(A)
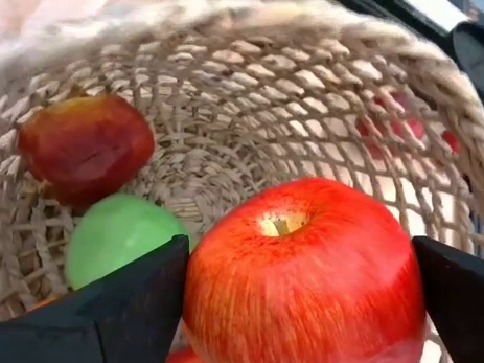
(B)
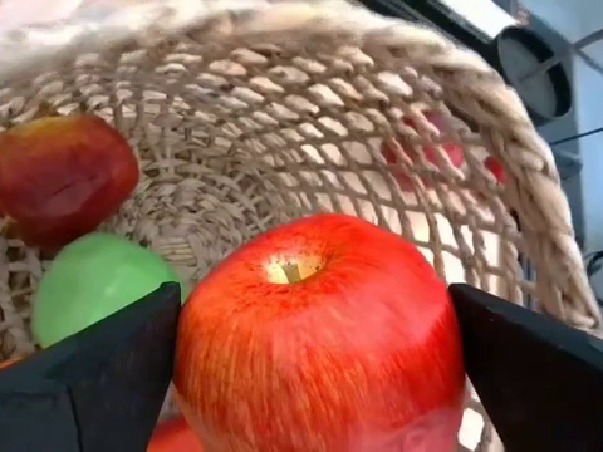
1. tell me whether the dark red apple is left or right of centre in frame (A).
left
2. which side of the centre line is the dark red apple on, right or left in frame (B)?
left
